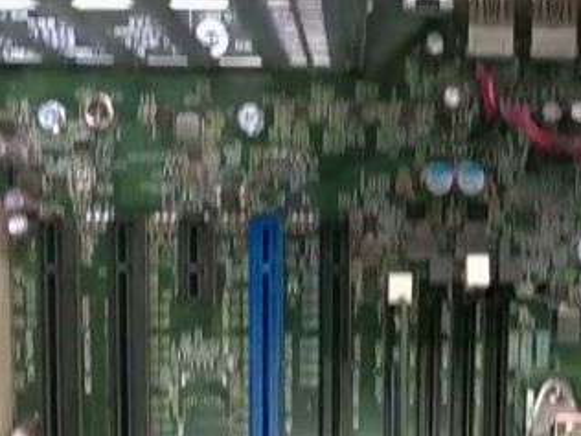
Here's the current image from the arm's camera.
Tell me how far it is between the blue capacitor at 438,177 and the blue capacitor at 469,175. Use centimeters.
It comes to 0.9 cm.
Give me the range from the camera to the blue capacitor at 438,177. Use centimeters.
21.2 cm from the camera.
